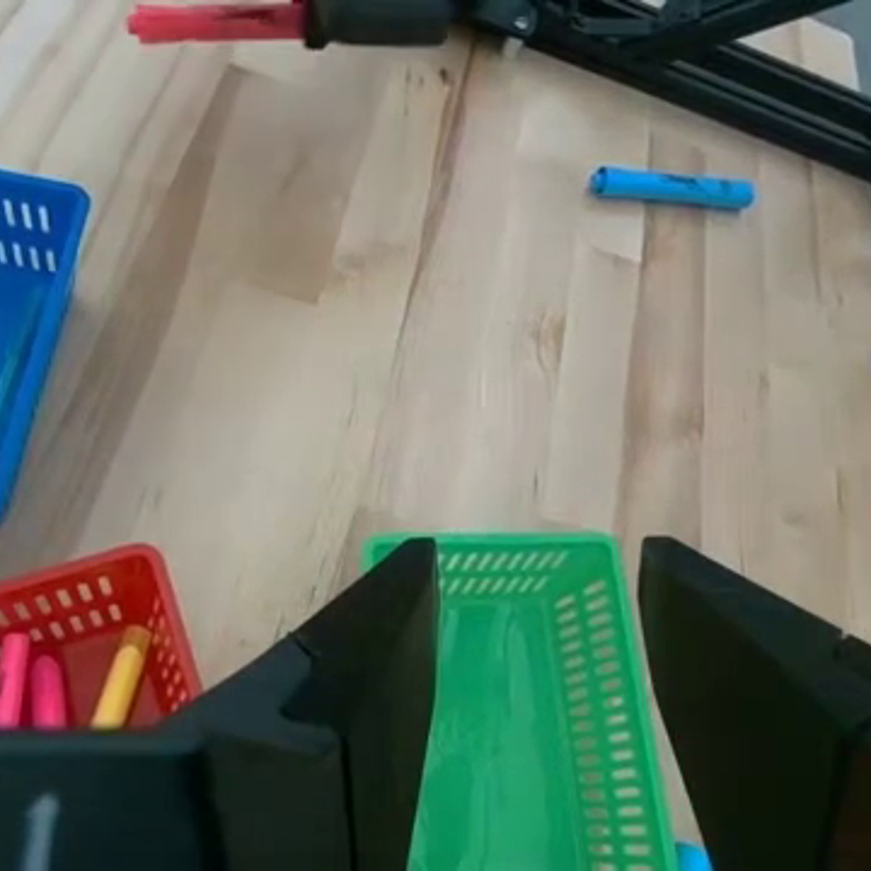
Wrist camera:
If a detector's box for the pink marker near (18, 644) landed squarely on the blue marker near (620, 182), is the box displaced to the left or right of where it belongs?
Answer: Right
If this photo were rotated 90 degrees counterclockwise, would the pink marker near (18, 644) be above or below the blue marker near (620, 182)?
Answer: Below
Would a camera move just long enough to touch the blue marker near (620, 182) be too short to touch the pink marker near (18, 644)?
Answer: No
